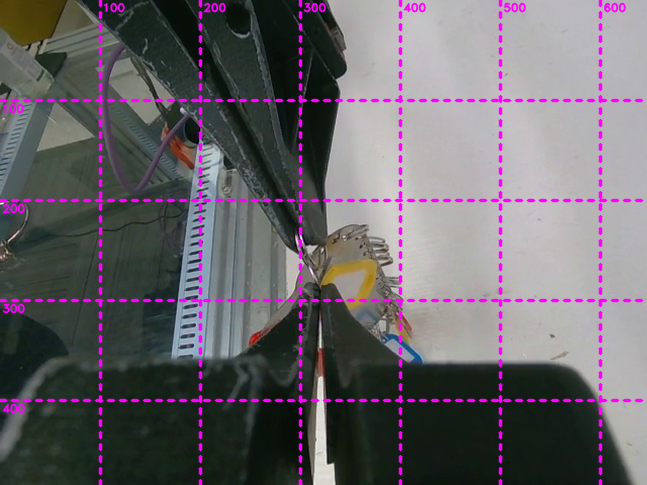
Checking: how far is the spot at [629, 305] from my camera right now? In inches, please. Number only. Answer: 13
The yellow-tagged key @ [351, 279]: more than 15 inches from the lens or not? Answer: Nope
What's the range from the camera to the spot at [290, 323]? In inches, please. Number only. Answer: 4
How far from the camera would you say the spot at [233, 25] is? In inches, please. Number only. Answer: 5
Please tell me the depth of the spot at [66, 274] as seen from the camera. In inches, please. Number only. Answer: 20
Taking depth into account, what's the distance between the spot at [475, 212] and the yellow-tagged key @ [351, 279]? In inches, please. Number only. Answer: 10
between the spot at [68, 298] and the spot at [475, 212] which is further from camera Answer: spot at [68, 298]
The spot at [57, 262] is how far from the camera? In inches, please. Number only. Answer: 20
